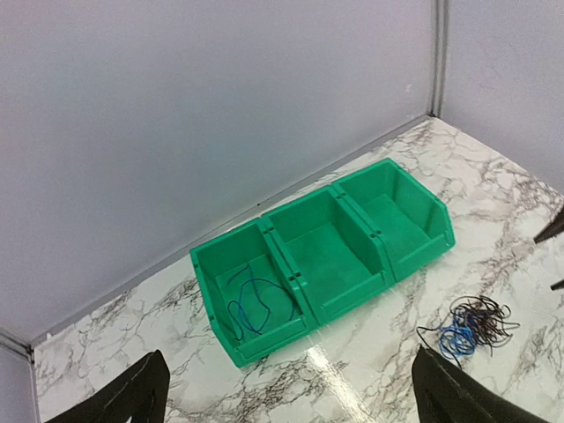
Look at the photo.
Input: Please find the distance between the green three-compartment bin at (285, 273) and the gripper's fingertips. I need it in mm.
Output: Approximately 281 millimeters.
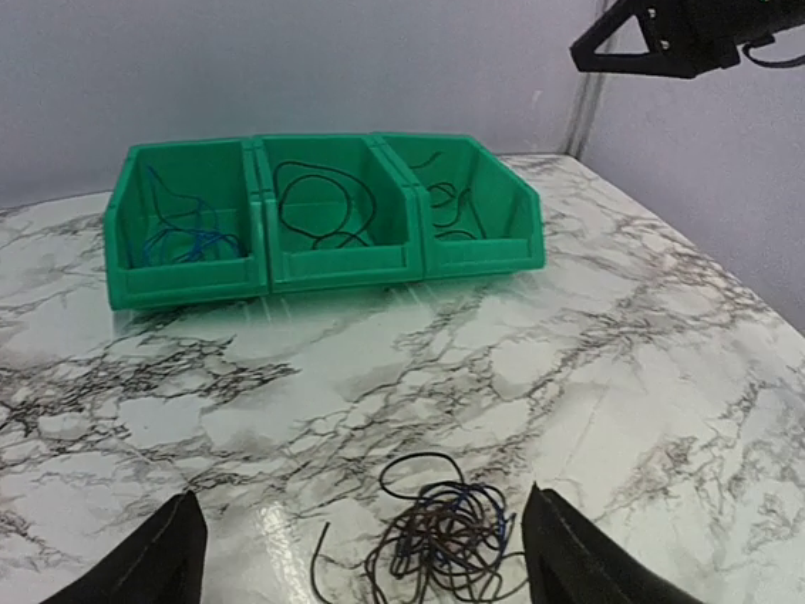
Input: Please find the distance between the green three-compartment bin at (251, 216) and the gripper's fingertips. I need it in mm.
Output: Approximately 278 millimeters.
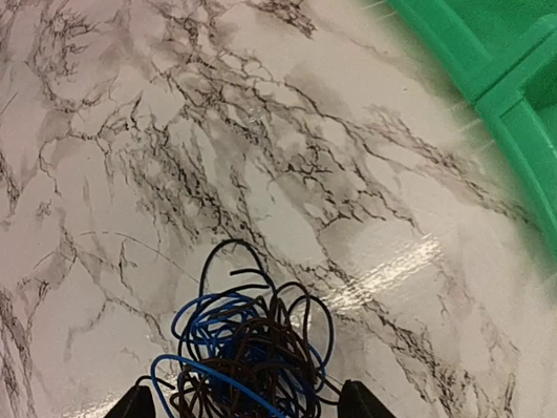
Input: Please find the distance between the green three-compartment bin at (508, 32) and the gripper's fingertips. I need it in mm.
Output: Approximately 303 millimeters.
